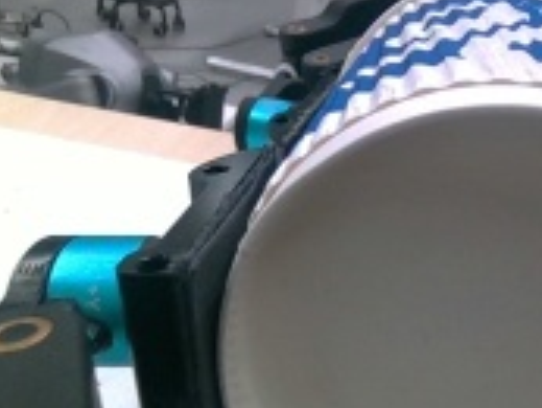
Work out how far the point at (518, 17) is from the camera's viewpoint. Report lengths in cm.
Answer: The point at (518, 17) sits about 9.2 centimeters away.
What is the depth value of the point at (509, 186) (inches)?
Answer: Maybe 2.7 inches.
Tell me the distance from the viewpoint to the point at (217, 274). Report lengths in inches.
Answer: That's 3.3 inches.
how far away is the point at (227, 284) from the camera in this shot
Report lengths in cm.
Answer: It's about 8.0 centimeters away.
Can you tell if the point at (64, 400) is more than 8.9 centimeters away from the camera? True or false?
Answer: false
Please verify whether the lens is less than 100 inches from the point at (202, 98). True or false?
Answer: true
